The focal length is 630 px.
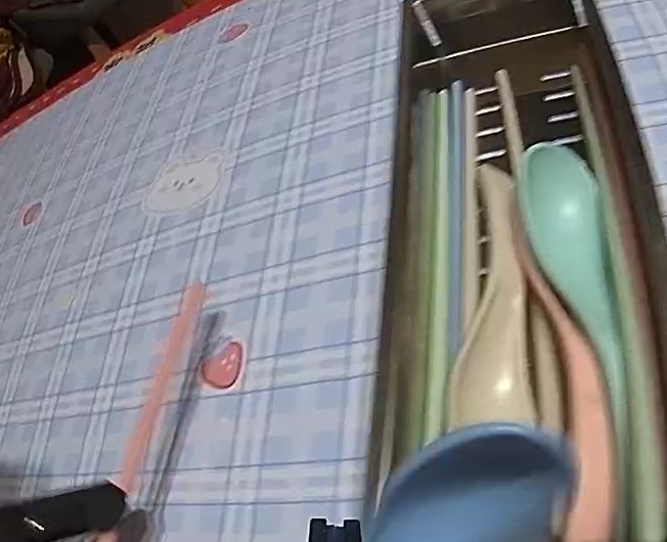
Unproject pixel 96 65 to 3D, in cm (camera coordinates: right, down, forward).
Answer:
(-25.1, -22.9, 62.3)

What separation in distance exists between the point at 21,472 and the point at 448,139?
293 millimetres

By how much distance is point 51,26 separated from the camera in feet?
3.31

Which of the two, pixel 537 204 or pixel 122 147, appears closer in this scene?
pixel 537 204

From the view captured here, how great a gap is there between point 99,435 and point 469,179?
0.725ft

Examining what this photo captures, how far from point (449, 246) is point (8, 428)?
0.950 ft

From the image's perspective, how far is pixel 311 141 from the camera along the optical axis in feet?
1.15

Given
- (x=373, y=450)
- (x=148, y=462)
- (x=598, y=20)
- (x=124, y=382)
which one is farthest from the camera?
(x=124, y=382)

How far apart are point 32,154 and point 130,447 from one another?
0.41 metres

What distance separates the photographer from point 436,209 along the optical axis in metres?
0.25

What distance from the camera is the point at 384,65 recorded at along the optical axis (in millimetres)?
360

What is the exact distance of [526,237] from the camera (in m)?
0.22

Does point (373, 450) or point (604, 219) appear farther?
point (604, 219)

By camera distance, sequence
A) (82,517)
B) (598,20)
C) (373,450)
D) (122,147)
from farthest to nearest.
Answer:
(122,147) → (598,20) → (82,517) → (373,450)

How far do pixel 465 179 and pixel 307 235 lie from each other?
3.25 inches

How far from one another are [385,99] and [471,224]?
11.9 centimetres

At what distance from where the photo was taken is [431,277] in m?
0.23

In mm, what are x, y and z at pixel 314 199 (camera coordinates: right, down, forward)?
(-10, -36, 320)

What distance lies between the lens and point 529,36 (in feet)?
1.03

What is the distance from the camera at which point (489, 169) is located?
255 millimetres

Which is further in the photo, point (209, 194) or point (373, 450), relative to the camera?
point (209, 194)

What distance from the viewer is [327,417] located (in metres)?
0.24

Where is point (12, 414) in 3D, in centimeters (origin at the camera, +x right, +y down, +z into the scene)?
(-20.4, 8.5, 35.4)
